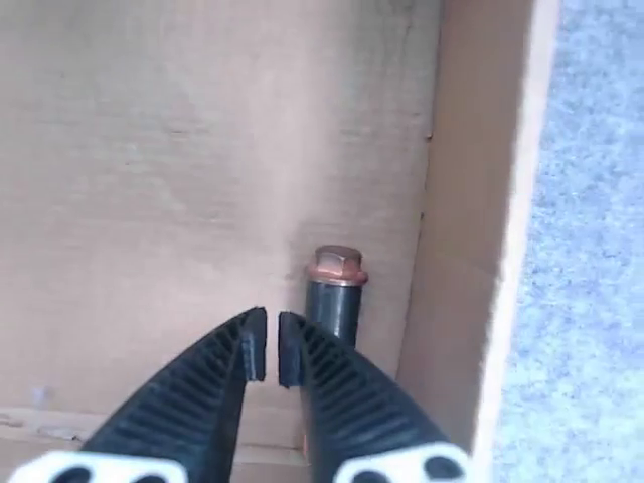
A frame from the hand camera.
Q1. How wide do my fingers need to spread to hold the copper hex-head bolt @ (336, 264)? I need it in mm.
A1. About 18 mm

Q2. What's the as-the-crow-flies distance from the cardboard box @ (191, 143) to the copper hex-head bolt @ (336, 264)? I need it in mm.
A2. About 65 mm

Q3. What is the depth value of the copper hex-head bolt @ (336, 264)? I need it in mm.
A3. About 151 mm

Q4. Give me the range from the camera to the cardboard box @ (191, 143). I need it in mm.
A4. About 156 mm

